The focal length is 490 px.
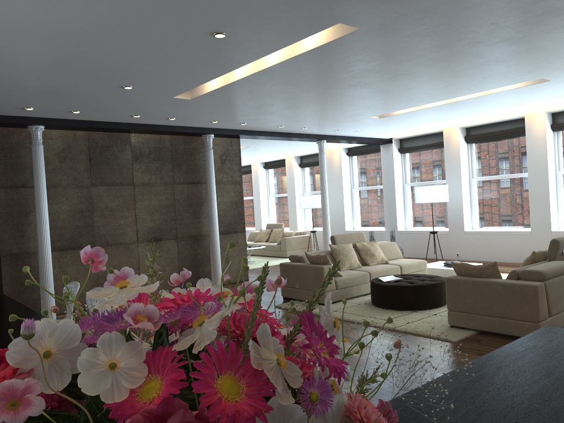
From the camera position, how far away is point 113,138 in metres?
8.24

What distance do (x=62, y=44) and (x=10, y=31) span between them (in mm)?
446

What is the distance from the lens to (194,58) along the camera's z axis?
15.7ft

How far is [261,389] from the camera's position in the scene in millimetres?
396

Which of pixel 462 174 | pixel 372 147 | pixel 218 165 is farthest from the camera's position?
pixel 372 147

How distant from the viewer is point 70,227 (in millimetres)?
7755

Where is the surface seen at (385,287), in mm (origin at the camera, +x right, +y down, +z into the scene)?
(1392, 1023, 6549)

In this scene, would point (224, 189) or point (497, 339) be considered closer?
point (497, 339)

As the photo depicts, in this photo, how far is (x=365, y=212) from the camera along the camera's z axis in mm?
13592

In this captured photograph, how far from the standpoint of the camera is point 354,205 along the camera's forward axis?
13868 mm

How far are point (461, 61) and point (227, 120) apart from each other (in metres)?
4.09

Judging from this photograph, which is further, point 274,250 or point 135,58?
point 274,250

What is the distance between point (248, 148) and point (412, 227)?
462cm

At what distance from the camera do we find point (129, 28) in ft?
12.9

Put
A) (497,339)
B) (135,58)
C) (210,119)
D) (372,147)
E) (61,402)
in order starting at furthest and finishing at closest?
1. (372,147)
2. (210,119)
3. (497,339)
4. (135,58)
5. (61,402)

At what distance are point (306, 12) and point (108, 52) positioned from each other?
189 cm

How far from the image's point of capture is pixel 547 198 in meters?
9.57

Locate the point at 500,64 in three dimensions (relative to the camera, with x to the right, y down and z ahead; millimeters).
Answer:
(2557, -1721, 5705)

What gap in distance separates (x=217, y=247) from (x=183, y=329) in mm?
8456

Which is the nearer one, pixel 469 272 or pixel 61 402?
pixel 61 402

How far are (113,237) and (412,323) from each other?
5.07 metres

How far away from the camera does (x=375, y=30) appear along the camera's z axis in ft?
14.1

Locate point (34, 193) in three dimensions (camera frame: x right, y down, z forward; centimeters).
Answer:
(-366, -27, 723)
